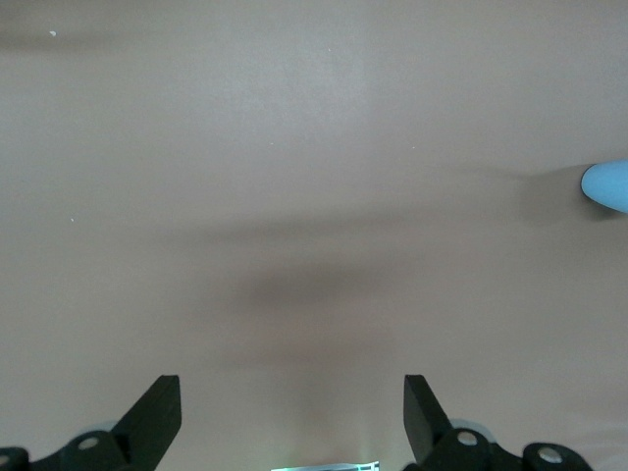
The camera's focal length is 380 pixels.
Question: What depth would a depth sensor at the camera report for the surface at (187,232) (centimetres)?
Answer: 56.5

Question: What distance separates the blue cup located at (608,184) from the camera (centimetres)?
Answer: 51.9

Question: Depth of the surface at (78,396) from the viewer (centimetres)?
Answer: 63.7

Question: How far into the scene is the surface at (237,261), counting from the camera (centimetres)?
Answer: 58.3

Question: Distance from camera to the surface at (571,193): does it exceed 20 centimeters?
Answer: Yes.

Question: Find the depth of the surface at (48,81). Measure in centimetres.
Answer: 49.9

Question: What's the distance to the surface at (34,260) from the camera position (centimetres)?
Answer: 56.7

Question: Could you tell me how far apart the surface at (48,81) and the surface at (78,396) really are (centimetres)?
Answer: 49.7

